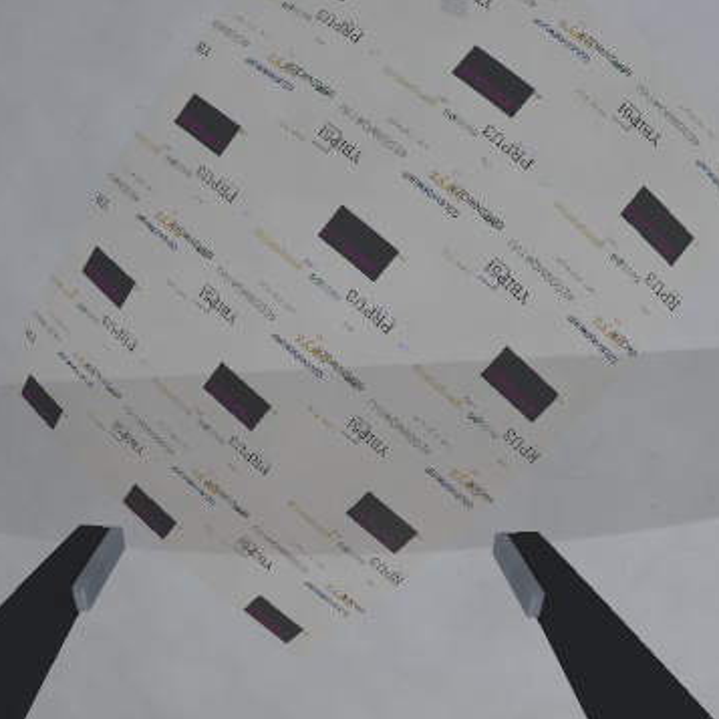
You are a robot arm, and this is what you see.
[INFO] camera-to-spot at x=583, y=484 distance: 8 in
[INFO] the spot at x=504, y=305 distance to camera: 7 in
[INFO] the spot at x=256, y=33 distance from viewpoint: 7 in
